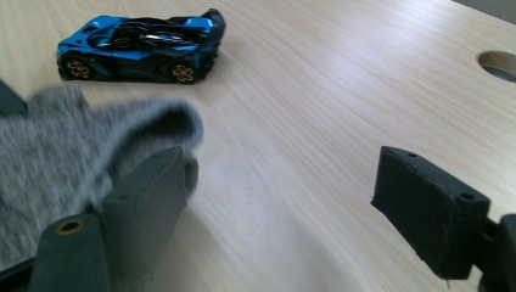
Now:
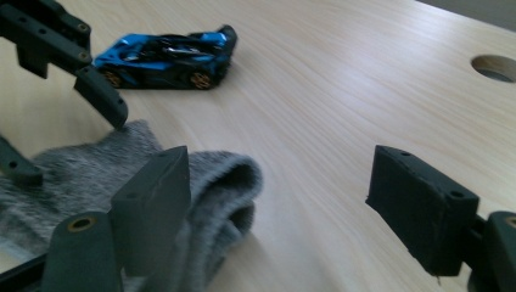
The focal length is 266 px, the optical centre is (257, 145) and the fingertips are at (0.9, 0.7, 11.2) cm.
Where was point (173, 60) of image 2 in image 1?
[151, 49]
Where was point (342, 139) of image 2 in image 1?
[341, 145]
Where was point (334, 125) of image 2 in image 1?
[332, 129]
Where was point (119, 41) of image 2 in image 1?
[89, 24]
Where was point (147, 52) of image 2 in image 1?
[121, 39]
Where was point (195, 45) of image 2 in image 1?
[177, 32]
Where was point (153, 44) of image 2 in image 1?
[128, 29]
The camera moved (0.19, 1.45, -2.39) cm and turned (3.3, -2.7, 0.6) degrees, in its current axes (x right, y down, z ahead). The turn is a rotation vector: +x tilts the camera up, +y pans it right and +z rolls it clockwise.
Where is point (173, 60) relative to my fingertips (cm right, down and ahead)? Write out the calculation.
Match in image 1: (151, 49)
Lens distortion: small
Without the rotation = (151, 49) rotated by (-3.3, 2.7, -0.6) degrees = (166, 68)
Disparity in y = 68 - 60 = 8 px, too small to triangulate
Depth by eye ≈ 24.2 cm
Right of the camera = (x - centre x) · depth / focal length = (173 - 257) · 24.2 / 266 = -7.6 cm
Down from the camera = (y - centre y) · depth / focal length = (60 - 145) · 24.2 / 266 = -7.7 cm
Offset = (right, down, depth) - fingertips = (-7.6, -7.7, 24.2) - (0.9, 0.7, 11.2) = (-8.5, -8.4, 13.0) cm
Between the fingers? no
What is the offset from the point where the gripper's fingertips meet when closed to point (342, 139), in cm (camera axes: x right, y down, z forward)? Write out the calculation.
Match in image 1: (341, 145)
Lens distortion: small
Without the rotation = (341, 145) rotated by (-3.3, 2.7, -0.6) degrees = (355, 160)
Disparity in y = 160 - 139 = 21 px
Pixels from centre = 160 - 145 = 15 px
Depth = (focal length · move down - pixels from centre · move ahead) / disparity = (266 · 1.45 - 15 · (-2.39)) / 21 = (385.7 - (-35.85)) / 21 = 421.55 / 21 = 20.1 cm
Right of the camera = (x - centre x) · depth / focal length = (342 - 257) · 20.1 / 266 = 6.4 cm
Down from the camera = (y - centre y) · depth / focal length = (139 - 145) · 20.1 / 266 = -0.5 cm
Offset = (right, down, depth) - fingertips = (6.4, -0.5, 20.1) - (0.9, 0.7, 11.2) = (5.5, -1.2, 8.9) cm
Between the fingers? no
